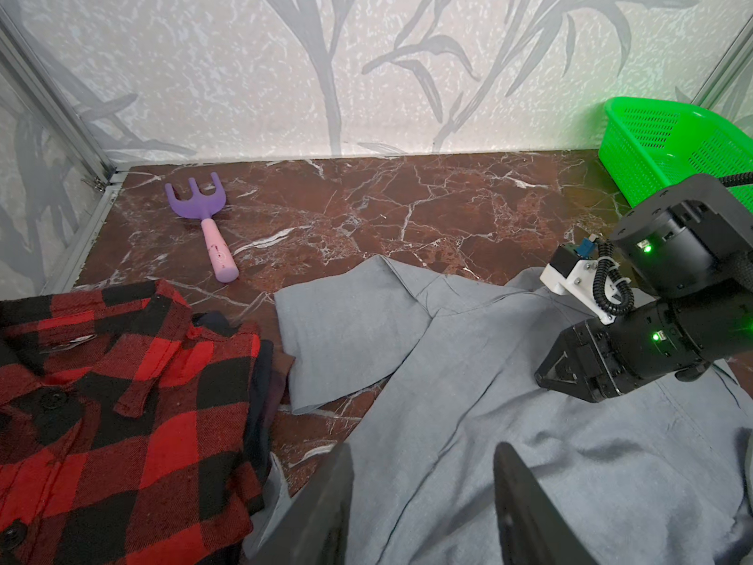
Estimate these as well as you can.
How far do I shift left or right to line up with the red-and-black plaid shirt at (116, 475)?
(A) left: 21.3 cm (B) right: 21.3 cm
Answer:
(A) left: 21.3 cm
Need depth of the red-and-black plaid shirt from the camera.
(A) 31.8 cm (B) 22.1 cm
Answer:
(B) 22.1 cm
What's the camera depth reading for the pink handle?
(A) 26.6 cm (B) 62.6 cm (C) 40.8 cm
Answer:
(C) 40.8 cm
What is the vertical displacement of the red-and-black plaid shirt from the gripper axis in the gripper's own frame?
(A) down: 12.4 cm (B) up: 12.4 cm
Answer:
(A) down: 12.4 cm
